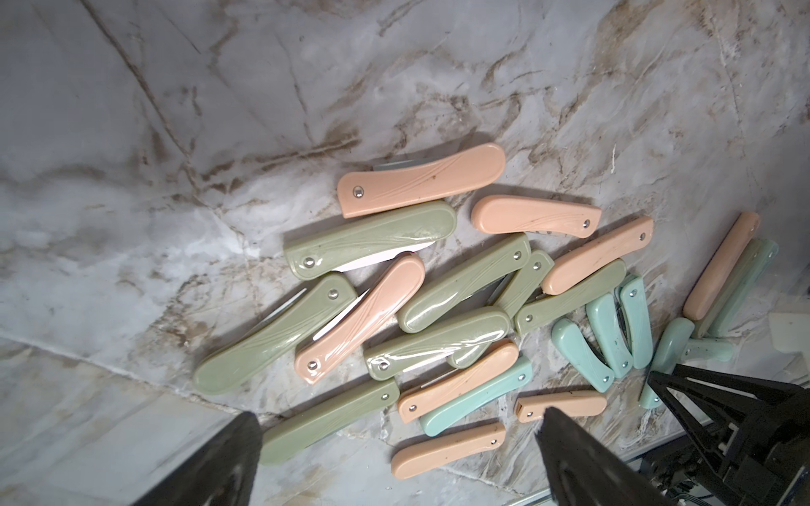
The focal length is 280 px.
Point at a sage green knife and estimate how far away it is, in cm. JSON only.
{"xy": [367, 241], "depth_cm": 15.7}
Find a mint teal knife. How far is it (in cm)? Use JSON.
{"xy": [510, 380], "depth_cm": 22.1}
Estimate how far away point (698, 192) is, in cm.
23.3
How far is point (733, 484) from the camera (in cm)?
22.5
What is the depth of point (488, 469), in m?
0.26
